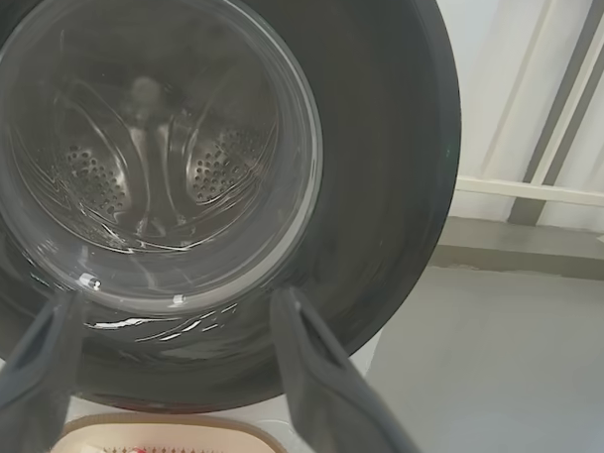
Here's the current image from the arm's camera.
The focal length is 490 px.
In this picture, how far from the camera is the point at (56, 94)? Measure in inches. 15.5
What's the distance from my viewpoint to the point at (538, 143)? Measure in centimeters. 163.0
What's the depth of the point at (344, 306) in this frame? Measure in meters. 0.430
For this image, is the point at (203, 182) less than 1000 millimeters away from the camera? yes
